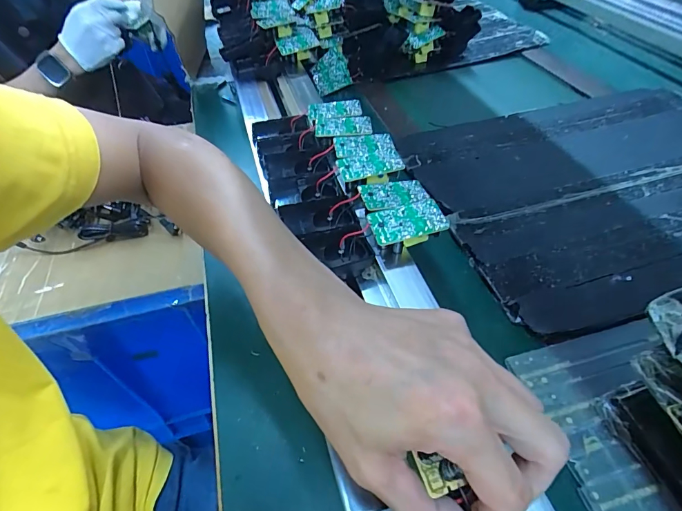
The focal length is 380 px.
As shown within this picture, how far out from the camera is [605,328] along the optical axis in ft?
1.139

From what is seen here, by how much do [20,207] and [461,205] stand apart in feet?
1.334

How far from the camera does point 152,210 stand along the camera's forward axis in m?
0.496

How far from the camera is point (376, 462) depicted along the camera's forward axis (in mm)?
179

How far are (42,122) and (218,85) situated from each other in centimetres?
54.5

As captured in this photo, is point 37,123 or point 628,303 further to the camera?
point 628,303

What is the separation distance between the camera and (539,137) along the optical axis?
1.807 feet

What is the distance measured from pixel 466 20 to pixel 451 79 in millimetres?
105

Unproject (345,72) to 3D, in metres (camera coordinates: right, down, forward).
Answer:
(0.008, -0.315, 0.664)

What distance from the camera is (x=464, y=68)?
742 mm

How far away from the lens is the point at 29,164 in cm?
23.3

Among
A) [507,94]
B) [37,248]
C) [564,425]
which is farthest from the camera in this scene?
[507,94]

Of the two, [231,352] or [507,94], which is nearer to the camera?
[231,352]

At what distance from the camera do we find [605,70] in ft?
2.541

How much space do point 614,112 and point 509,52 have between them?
1.001 feet

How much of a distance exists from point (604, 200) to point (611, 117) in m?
0.203

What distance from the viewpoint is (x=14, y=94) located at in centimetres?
24.3

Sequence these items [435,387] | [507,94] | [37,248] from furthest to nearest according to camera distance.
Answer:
[507,94], [37,248], [435,387]

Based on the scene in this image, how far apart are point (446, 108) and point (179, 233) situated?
0.576 meters

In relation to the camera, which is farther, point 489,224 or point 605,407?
point 489,224

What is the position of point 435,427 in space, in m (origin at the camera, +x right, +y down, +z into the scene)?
(0.038, 0.069, 0.156)

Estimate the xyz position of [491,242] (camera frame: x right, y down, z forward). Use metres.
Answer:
(0.163, -0.014, 0.419)

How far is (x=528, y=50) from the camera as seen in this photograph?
78.6 centimetres
